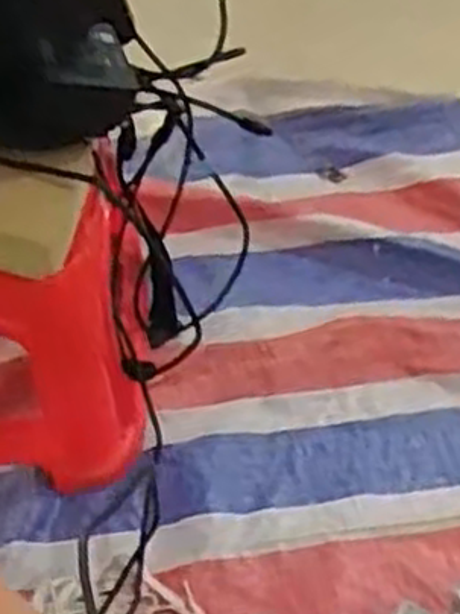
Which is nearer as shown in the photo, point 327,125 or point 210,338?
point 210,338

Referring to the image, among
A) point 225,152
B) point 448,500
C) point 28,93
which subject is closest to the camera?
point 28,93

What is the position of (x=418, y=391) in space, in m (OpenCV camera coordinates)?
(0.168, 0.076, 0.973)

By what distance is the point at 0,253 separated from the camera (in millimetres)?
723

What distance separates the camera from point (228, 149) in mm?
1132

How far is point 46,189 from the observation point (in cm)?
72.8

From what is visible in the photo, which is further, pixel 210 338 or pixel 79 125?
pixel 210 338

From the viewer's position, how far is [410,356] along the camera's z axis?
98.7 centimetres

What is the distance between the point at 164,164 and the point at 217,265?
162mm

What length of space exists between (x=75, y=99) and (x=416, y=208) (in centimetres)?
48.2

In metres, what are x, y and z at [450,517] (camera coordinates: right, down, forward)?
(0.182, 0.174, 0.900)

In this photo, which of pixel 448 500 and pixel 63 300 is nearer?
pixel 63 300

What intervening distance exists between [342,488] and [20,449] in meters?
0.277

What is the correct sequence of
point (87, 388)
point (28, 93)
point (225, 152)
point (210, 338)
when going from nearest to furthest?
point (28, 93) < point (87, 388) < point (210, 338) < point (225, 152)

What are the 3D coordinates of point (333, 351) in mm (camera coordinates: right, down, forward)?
(95, 41, 993)

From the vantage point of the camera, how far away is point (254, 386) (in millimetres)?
960

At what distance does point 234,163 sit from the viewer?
3.773 feet

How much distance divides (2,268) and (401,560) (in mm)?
398

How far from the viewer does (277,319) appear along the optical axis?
1.027 metres

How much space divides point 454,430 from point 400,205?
0.269 metres

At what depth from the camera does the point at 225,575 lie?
844mm

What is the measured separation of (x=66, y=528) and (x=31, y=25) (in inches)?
16.40

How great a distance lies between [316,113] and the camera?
1.157 m
